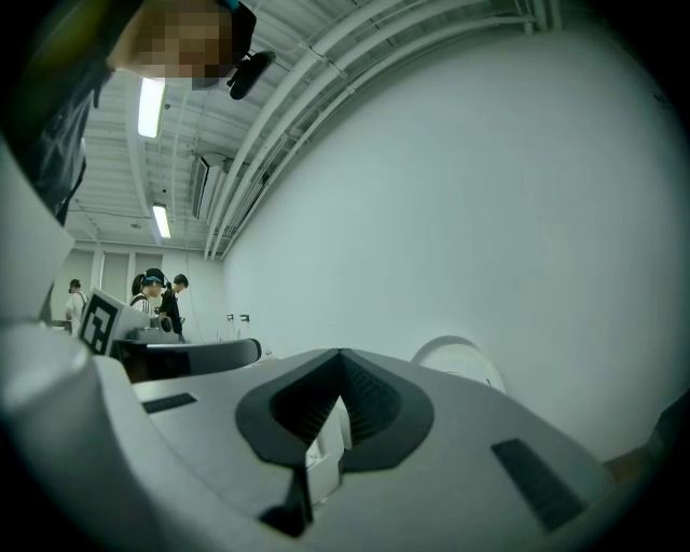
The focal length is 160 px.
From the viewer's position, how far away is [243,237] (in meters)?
2.36

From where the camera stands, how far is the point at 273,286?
59.42 inches

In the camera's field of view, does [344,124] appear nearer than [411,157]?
No

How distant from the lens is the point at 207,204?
5.930ft

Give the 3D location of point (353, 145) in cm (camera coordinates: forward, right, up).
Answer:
(92.9, 6.5, 84.2)

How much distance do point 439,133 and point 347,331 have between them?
112.2 centimetres

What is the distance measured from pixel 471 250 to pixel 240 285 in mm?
2729

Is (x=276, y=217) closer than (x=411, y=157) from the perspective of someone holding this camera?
No

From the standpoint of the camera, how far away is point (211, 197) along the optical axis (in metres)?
1.72

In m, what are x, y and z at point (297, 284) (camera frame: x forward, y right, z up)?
(1.230, -0.360, -0.106)

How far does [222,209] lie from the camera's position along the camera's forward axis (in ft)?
6.50

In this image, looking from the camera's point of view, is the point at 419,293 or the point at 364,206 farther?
the point at 364,206

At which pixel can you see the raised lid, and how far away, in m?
(464,361), 0.449 m

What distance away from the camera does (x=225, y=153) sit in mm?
1355

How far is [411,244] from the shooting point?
2.175 feet

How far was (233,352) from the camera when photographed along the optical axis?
11.3cm

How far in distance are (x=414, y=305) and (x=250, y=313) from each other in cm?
203.6

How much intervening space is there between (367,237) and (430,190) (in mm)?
376
